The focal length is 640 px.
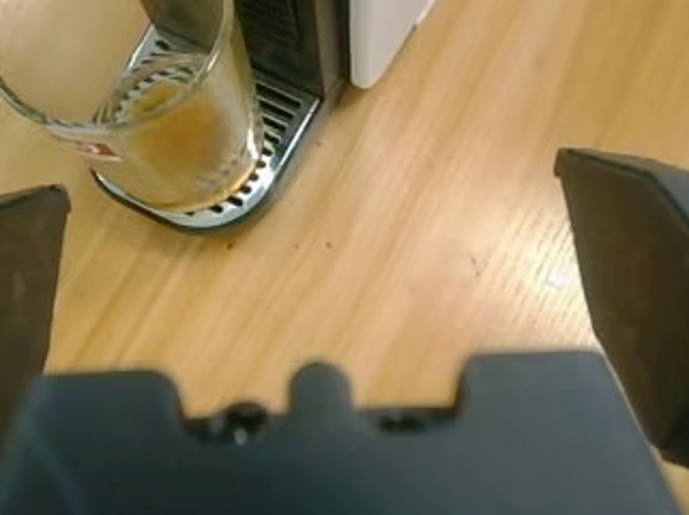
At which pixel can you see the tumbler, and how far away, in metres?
(125, 74), 0.258 metres

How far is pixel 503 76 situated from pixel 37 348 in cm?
24.0

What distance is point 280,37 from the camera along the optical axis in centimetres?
22.6

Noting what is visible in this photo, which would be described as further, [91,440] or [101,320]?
[101,320]

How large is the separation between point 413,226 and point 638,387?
17.8 centimetres

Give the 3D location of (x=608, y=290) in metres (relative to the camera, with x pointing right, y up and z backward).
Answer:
(0.042, -0.005, -0.103)

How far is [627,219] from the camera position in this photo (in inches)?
3.85

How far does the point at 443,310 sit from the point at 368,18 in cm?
11.7

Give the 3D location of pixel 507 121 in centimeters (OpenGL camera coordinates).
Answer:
(7.1, 6.0, -28.1)

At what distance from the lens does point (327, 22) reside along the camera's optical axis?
0.703 ft

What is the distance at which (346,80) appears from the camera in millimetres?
274

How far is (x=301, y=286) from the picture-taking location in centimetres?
26.4

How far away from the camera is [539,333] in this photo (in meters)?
0.26

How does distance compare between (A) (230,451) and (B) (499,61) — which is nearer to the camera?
(A) (230,451)

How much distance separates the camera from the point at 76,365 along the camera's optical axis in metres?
0.26

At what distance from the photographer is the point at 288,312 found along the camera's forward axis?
0.859 ft

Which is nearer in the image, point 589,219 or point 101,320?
point 589,219

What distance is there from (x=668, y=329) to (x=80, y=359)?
231 millimetres
